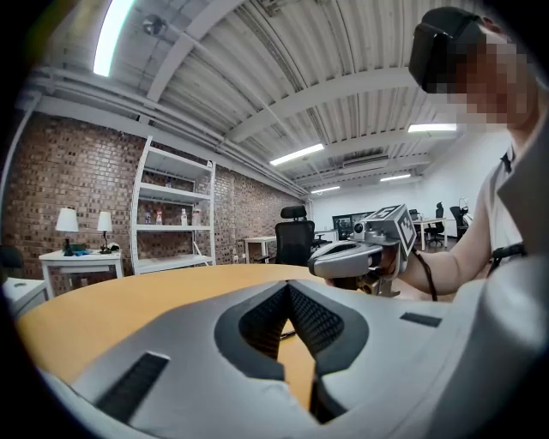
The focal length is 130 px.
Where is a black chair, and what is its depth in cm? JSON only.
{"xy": [295, 243], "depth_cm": 151.8}
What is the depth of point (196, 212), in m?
1.54
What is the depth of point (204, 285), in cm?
39.5
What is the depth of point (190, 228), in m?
1.33
